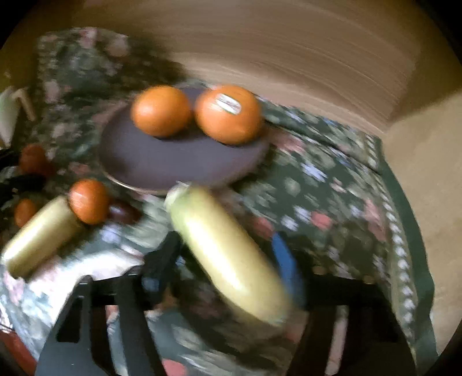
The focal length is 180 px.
Estimate the yellow banana at (228, 254)'s real width, not how big it looks in the image. (in cm) Round it. Don't use digits.
Three centimetres
What distance separates the yellow banana at (228, 254) from the camera? (in cm) Round it. Don't use digits.
Nine centimetres
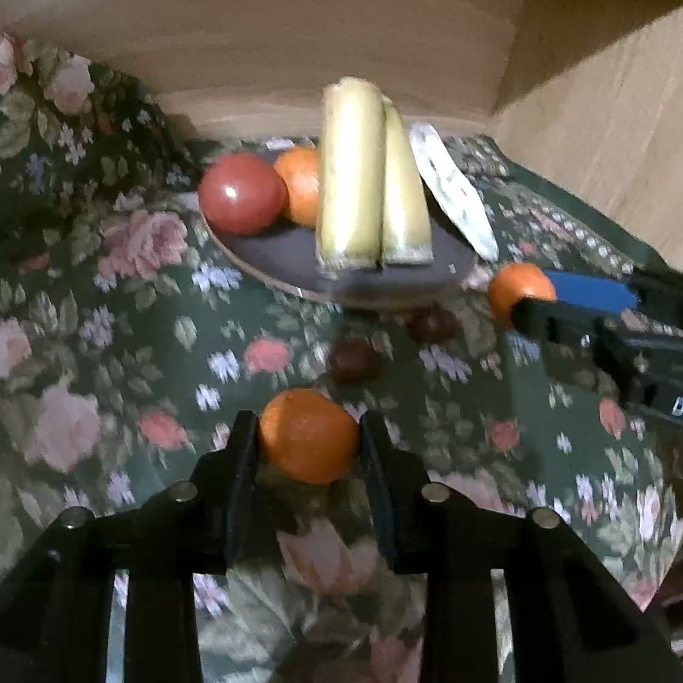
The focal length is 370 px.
Estimate the orange at (309, 437)'s real width, not how big it looks in the image. (in cm) Round it. Don't use digits.
Three centimetres
What distance separates the orange at (309, 437) from the camera? (in cm) Round it. Don't use digits.
Eleven centimetres
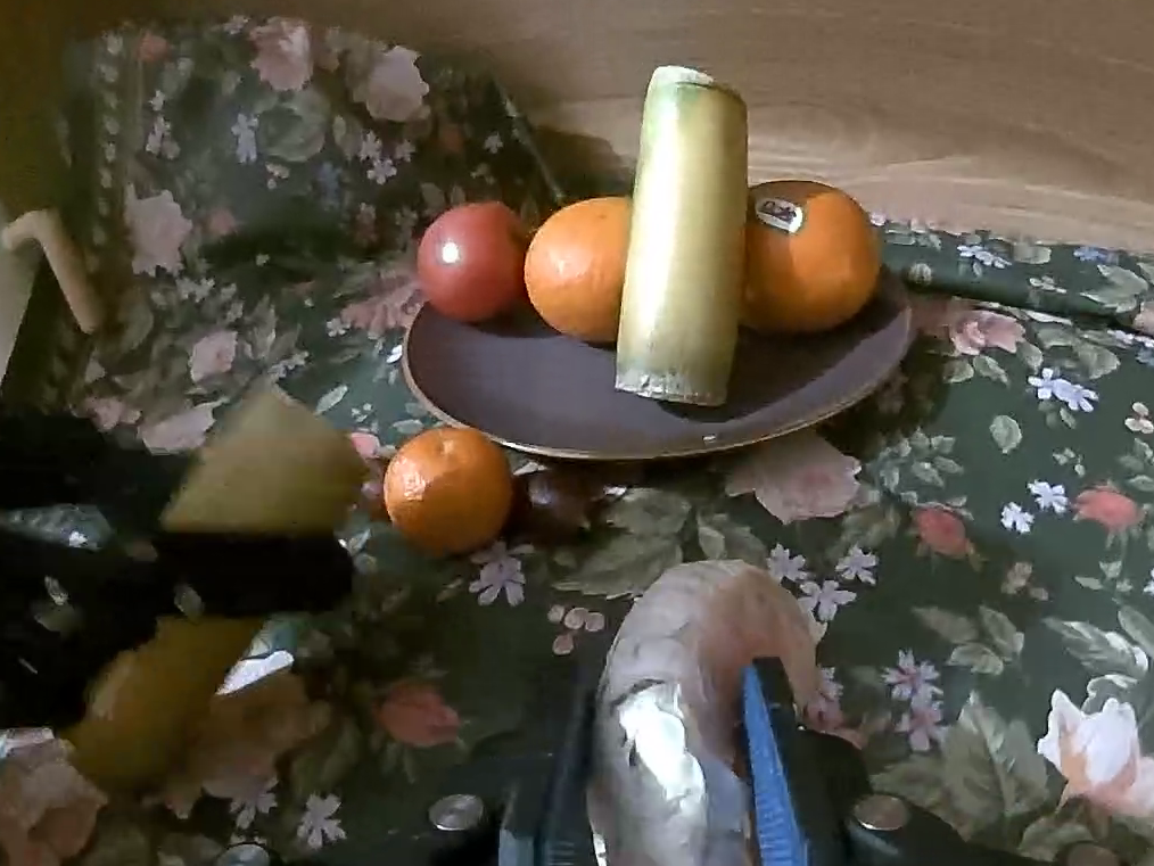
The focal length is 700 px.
Estimate the small loose mandarin at (447, 487)'s real width, not how big it looks in the image. (in cm) Round it. Don't use digits.
Four centimetres
What distance separates the yellowish-green cut cane segment at (686, 234) from the camera? (in cm) Round it. Don't use digits.
Twenty-one centimetres
